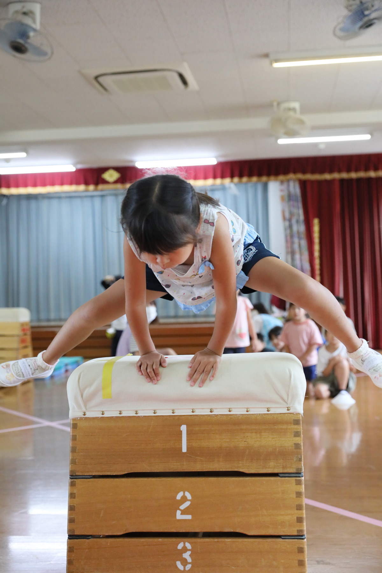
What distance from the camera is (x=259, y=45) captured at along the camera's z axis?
12.4 ft

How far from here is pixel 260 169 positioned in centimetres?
687

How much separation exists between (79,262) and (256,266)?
6048mm

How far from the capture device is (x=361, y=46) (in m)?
3.87

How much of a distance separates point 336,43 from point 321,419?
2.86 metres

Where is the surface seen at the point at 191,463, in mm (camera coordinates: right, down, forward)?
(2, 441, 1212)

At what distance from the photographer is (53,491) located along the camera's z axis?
6.70ft

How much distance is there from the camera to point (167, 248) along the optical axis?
3.92 ft

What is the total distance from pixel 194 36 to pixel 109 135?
2225 millimetres

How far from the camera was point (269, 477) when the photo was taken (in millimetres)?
1186

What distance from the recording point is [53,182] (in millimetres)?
7219

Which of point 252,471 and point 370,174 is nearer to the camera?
point 252,471

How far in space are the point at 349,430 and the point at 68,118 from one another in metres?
4.23

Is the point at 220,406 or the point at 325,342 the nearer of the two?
the point at 220,406

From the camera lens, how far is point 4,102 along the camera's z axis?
15.6ft

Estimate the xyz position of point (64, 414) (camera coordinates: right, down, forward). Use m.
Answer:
(-0.93, 0.94, 3.59)

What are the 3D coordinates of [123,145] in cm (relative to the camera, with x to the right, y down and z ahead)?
(-83, -175, 602)

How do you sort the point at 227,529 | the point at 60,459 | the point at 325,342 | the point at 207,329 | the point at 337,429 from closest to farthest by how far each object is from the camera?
the point at 227,529
the point at 60,459
the point at 337,429
the point at 325,342
the point at 207,329

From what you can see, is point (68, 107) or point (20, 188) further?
point (20, 188)

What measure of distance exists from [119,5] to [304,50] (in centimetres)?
153

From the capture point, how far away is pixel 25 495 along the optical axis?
200 cm

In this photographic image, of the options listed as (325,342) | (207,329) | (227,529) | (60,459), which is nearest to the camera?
(227,529)

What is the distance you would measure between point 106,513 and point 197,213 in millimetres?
792
